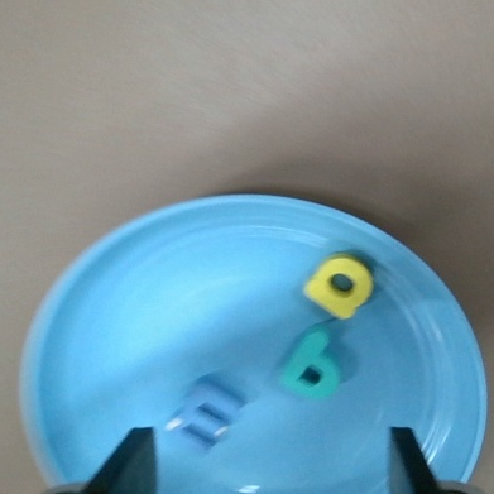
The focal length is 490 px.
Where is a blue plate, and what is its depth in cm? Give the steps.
Position in the image: (186, 302)
Opposite edges: (22, 377), (483, 377)
Size in pixels = 483 - 22 = 461 px
Actual size ~ 19.3 cm
Depth = focal length * actual size / size in pixels = 490 * 19.3 / 461 = 20.5 cm
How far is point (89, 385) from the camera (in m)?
0.22
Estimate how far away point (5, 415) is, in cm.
23.8
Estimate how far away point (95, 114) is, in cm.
19.8
